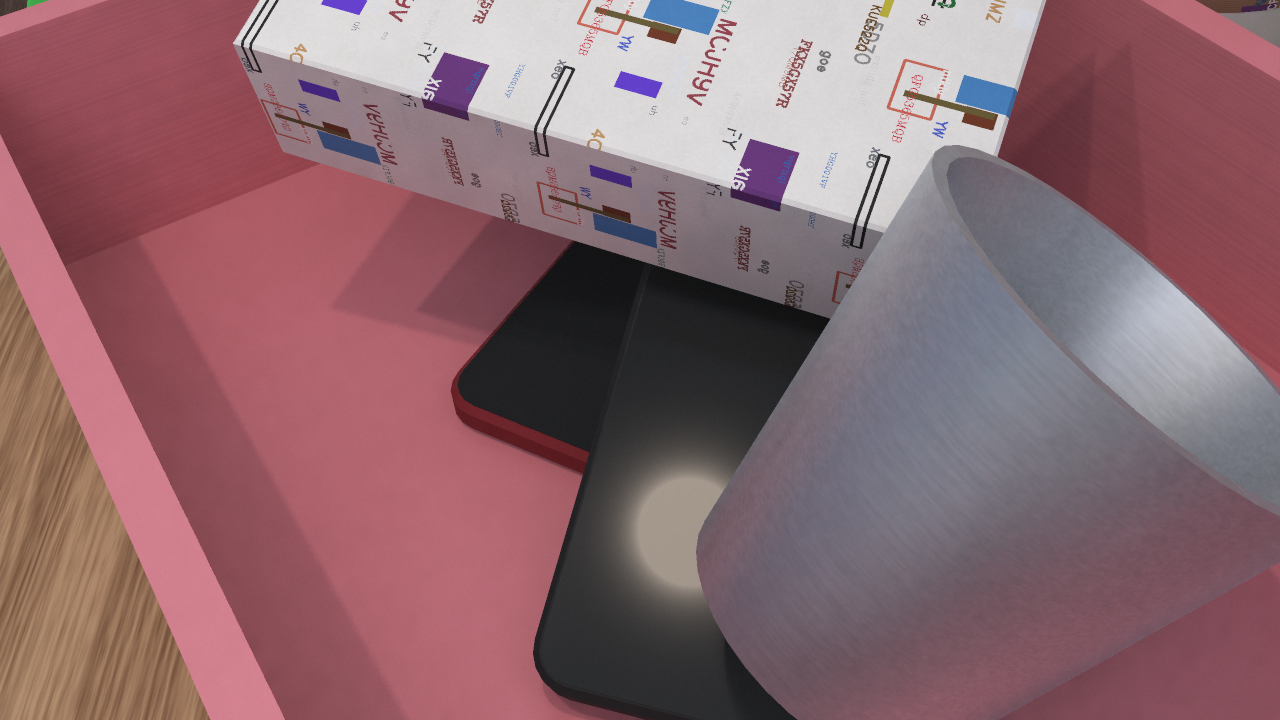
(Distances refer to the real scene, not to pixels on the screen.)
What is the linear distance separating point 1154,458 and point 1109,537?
0.049 feet

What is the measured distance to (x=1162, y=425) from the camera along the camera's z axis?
25.3 cm

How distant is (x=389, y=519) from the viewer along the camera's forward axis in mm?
326

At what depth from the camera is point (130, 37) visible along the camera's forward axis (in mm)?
366

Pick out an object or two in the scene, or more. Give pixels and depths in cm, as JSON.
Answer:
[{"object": "cup", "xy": [991, 465], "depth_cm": 19.6}]

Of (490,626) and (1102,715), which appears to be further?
(490,626)

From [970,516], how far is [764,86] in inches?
4.40

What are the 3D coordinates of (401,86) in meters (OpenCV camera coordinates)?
(-0.048, -0.055, 0.282)

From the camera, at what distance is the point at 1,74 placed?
354 millimetres

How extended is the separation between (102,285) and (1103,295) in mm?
270

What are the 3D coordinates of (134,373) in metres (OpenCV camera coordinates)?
(-0.132, 0.004, 0.365)

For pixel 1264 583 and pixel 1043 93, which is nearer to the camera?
pixel 1264 583

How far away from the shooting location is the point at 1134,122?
34.6 centimetres

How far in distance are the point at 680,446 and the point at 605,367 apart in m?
0.052

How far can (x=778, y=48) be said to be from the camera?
0.927 feet

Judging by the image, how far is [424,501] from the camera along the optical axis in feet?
1.080

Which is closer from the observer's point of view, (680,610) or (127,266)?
(680,610)

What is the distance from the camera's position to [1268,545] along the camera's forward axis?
0.644ft
